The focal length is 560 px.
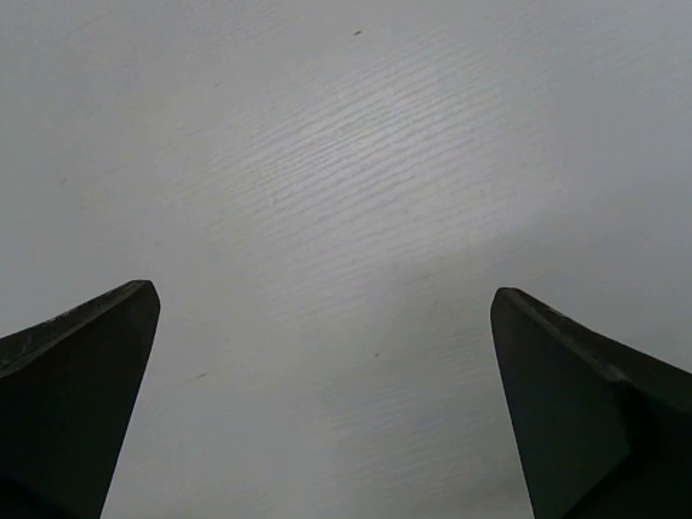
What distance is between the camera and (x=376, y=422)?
29.4 centimetres

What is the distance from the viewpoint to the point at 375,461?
295 millimetres

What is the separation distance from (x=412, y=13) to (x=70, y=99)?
0.217 meters

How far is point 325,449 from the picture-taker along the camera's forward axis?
30.2cm

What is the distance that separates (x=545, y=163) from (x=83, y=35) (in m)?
0.287

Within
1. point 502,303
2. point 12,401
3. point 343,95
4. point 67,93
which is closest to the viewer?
point 12,401

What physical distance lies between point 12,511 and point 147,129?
0.276 m

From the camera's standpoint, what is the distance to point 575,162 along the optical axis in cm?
26.7

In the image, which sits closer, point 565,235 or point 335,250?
point 565,235

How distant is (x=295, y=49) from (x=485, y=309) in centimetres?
17.3

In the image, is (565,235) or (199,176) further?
(199,176)

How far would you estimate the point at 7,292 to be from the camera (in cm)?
35.8

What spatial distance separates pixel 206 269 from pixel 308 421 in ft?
0.334

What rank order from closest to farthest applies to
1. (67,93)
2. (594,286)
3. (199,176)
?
1. (594,286)
2. (199,176)
3. (67,93)

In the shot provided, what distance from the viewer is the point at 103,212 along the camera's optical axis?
339 millimetres

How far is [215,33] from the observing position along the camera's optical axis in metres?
0.318

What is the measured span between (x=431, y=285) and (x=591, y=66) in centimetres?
13.2

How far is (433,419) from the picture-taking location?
0.287 meters

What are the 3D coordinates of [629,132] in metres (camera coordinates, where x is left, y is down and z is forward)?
(-0.134, -0.060, 0.261)

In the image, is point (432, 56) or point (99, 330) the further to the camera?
point (432, 56)

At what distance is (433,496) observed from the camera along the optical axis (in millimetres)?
287

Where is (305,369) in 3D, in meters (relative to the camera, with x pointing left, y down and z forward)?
(0.022, 0.059, 0.305)

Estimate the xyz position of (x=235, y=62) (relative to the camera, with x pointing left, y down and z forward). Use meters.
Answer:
(0.063, -0.113, 0.315)
